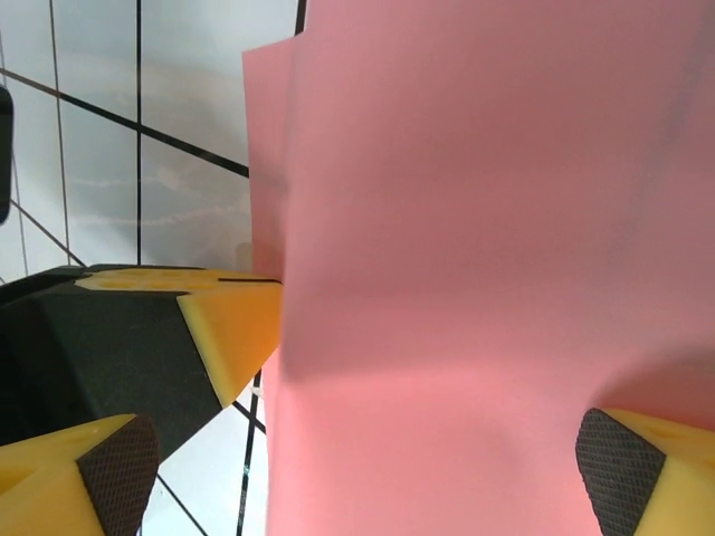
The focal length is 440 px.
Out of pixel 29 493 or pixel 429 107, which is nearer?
pixel 29 493

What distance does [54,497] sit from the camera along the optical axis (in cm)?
6.5

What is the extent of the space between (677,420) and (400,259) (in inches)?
2.80

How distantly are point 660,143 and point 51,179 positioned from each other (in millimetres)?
338

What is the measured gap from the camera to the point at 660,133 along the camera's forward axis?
8.0cm

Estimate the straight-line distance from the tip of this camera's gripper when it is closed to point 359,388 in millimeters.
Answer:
50

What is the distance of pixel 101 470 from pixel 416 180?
0.303ft

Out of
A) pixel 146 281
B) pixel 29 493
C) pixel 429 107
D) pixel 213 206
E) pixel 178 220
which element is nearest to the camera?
pixel 29 493

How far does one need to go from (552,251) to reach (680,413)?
0.131 ft

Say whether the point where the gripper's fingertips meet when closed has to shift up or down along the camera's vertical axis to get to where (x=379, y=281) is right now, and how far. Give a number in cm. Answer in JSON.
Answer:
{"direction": "up", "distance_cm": 3.2}

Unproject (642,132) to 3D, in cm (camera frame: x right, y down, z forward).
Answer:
(5.4, -2.6, 8.2)

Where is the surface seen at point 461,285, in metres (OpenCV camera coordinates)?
(0.027, 0.003, 0.112)

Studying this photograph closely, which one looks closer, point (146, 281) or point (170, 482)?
point (146, 281)

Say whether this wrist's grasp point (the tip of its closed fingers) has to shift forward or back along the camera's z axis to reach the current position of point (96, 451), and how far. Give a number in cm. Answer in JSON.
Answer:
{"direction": "back", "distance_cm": 1.9}

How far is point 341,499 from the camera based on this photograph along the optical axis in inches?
6.26

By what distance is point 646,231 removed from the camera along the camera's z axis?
0.084 metres

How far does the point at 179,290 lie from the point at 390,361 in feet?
0.214

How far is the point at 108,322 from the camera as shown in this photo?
0.116 m

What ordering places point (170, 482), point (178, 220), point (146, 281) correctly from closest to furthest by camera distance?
point (146, 281)
point (178, 220)
point (170, 482)

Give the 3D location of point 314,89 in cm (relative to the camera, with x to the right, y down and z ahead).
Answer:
(-1.3, -5.5, 13.1)

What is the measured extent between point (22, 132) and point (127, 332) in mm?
288

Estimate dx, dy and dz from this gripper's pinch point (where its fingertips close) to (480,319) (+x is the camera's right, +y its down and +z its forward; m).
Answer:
(0.029, -0.023, 0.017)

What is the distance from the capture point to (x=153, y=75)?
18.7 cm

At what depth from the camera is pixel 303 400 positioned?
16.2cm

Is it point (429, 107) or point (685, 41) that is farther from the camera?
point (429, 107)

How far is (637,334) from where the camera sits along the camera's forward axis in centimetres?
8.9

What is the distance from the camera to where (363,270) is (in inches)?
5.20
